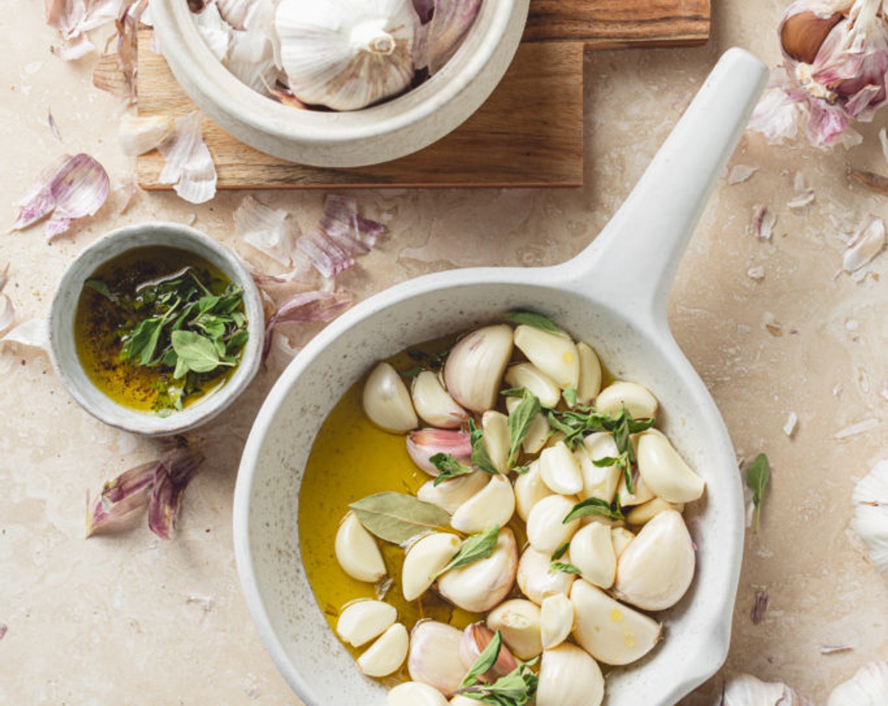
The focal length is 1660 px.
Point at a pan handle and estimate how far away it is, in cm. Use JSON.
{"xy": [668, 197], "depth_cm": 58.3}
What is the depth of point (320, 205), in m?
0.654
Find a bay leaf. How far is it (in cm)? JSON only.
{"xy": [398, 516], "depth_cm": 61.8}
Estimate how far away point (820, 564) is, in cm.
65.6
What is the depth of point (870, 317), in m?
0.659
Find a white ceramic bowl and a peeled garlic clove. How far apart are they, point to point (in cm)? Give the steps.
White ceramic bowl: pixel (70, 306), depth ~ 63.5 cm
Peeled garlic clove: pixel (656, 564), depth ~ 59.5 cm
Offset in the image plane ~ 23.8 cm
Depth offset = 63.5 - 59.5 = 4.0 cm
Total distance = sqrt(offset in the image plane**2 + depth offset**2) = sqrt(23.8**2 + 4.0**2) = 24.1 cm
